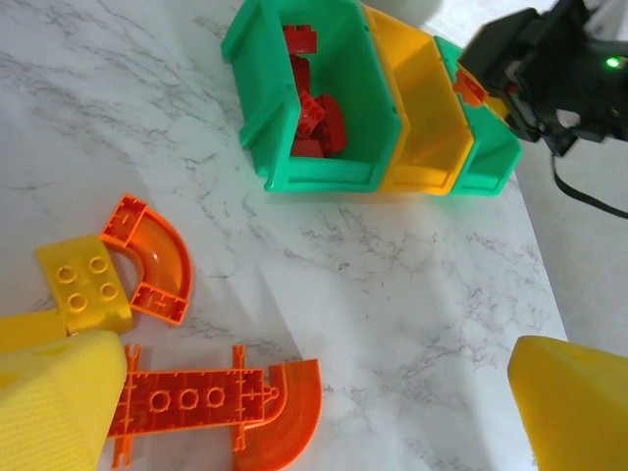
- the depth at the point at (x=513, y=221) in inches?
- 23.0 inches
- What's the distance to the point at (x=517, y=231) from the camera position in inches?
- 22.9 inches
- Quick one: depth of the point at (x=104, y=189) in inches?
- 9.8 inches
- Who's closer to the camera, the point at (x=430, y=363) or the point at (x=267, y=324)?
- the point at (x=267, y=324)
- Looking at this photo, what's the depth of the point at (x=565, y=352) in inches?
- 3.2 inches
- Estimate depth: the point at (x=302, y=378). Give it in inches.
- 10.7 inches
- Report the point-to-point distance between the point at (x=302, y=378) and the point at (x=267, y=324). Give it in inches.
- 1.8 inches
